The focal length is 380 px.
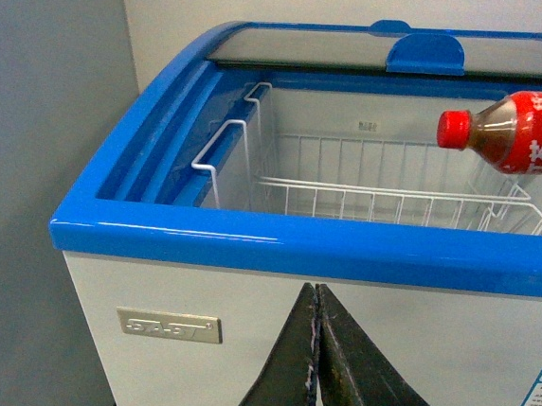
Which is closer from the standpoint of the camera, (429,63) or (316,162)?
(429,63)

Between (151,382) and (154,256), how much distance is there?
13.1 cm

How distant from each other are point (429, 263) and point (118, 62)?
74.3 centimetres

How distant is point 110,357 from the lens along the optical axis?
287mm

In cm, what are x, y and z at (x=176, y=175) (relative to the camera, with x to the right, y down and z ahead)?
(-7.7, -2.2, 31.3)

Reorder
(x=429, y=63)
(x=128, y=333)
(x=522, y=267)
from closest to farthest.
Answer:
1. (x=522, y=267)
2. (x=128, y=333)
3. (x=429, y=63)

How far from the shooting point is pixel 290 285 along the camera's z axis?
0.227m

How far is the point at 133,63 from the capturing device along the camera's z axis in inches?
31.84

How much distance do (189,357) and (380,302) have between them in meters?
0.144

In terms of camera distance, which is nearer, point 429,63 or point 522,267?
point 522,267

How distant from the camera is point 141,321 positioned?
0.853ft

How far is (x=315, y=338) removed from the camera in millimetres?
77

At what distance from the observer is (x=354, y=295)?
0.224 metres

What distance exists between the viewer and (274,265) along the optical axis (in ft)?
0.714

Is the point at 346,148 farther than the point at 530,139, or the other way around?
the point at 346,148

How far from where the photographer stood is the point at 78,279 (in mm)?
251

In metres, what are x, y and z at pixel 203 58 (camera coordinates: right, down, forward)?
(-0.076, -0.163, 0.433)

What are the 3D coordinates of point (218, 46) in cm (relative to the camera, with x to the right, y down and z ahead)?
(-6.5, -19.4, 47.8)

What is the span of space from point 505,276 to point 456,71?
273 mm

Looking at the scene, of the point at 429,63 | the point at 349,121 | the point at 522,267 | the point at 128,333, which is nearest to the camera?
the point at 522,267

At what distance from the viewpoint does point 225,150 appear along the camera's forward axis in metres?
0.395

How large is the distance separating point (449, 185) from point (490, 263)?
599 millimetres

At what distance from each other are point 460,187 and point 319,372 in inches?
29.70
